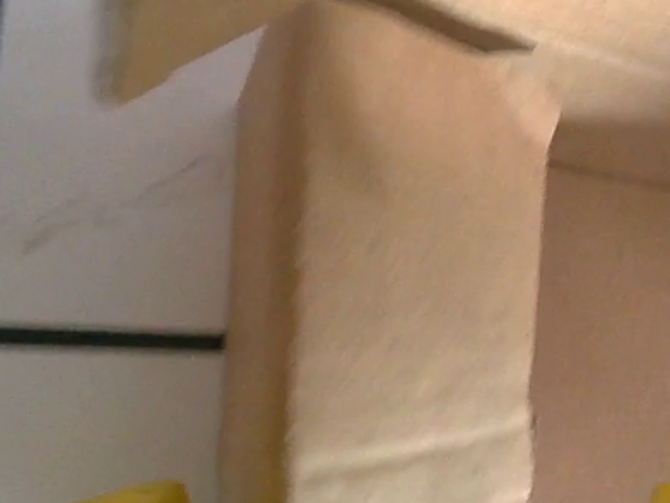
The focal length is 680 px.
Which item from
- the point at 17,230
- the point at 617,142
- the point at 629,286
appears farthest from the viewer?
the point at 629,286

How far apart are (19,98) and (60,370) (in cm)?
4.7

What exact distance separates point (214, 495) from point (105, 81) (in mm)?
78

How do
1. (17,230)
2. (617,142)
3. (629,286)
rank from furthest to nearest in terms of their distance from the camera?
1. (629,286)
2. (617,142)
3. (17,230)

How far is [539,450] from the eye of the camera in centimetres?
15.9

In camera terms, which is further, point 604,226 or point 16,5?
point 604,226

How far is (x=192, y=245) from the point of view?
13.0 cm

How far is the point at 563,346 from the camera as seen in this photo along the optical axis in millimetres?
163

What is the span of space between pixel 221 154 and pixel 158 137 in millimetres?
12

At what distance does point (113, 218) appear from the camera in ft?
0.41

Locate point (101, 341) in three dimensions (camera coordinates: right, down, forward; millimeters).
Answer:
(-41, 16, 123)

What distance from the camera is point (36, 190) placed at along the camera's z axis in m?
0.12

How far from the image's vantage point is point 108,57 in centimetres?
12.7

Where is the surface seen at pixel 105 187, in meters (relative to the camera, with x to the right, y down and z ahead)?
(-0.041, -0.011, 0.125)

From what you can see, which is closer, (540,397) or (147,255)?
(147,255)

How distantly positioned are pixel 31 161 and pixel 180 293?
0.110ft

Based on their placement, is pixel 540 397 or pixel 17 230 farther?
pixel 540 397

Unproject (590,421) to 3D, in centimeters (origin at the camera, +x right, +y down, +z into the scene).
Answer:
(6.5, 4.3, 16.6)

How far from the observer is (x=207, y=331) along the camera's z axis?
5.14 inches

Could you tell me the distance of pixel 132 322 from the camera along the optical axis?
125mm

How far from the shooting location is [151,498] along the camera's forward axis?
8.6cm

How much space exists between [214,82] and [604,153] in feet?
0.30

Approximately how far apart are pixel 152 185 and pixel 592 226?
10.8cm
